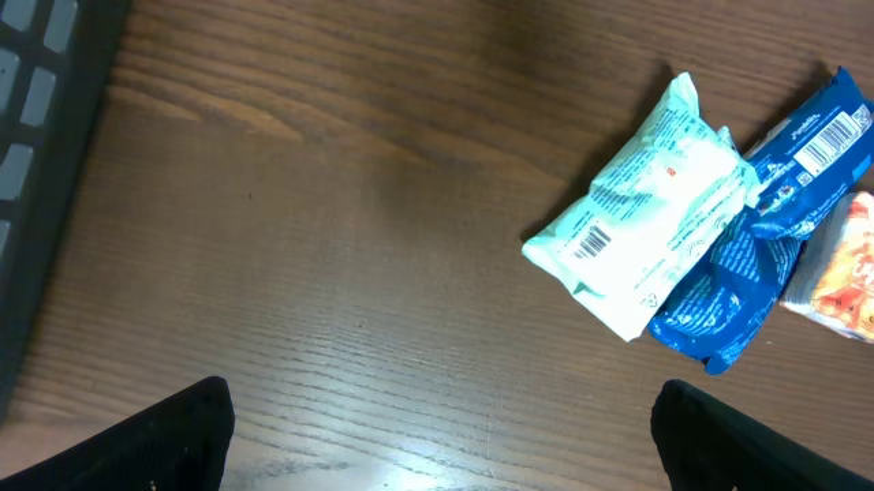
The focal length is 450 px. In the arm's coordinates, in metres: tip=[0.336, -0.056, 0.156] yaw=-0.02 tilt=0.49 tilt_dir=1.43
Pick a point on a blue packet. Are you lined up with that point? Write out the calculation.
Blue packet: at (809, 158)
Spot straight below the gripper: (421, 312)
Gap right in the picture ≈ 0.211 m
Gap up in the picture ≈ 0.088 m
Picture right, in the arm's axes = (cos(yaw), sin(yaw)) = (cos(-0.02), sin(-0.02)) = (1.000, -0.020)
Picture up, in the arm's axes = (-sin(yaw), cos(yaw)) = (0.020, 1.000)
Move = gap right × picture right + gap up × picture up = 0.211 × (1.000, -0.020) + 0.088 × (0.020, 1.000) = (0.213, 0.084) m
New position = tip + move = (0.336, -0.056) + (0.213, 0.084) = (0.549, 0.028) m
Distance to move = √(0.213² + 0.084²) = 0.229 m
Lined up (within 0.02 m)? 0.229 ≥ 0.02, so no
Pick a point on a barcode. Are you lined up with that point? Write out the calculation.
Barcode: at (596, 239)
Spot straight below the gripper: (421, 312)
Gap right in the picture ≈ 0.094 m
Gap up in the picture ≈ 0.043 m
Picture right, in the arm's axes = (cos(yaw), sin(yaw)) = (cos(-0.02), sin(-0.02)) = (1.000, -0.020)
Picture up, in the arm's axes = (-sin(yaw), cos(yaw)) = (0.020, 1.000)
Move = gap right × picture right + gap up × picture up = 0.094 × (1.000, -0.020) + 0.043 × (0.020, 1.000) = (0.095, 0.041) m
New position = tip + move = (0.336, -0.056) + (0.095, 0.041) = (0.431, -0.015) m
Distance to move = √(0.095² + 0.041²) = 0.103 m
Lined up (within 0.02 m)? 0.103 ≥ 0.02, so no
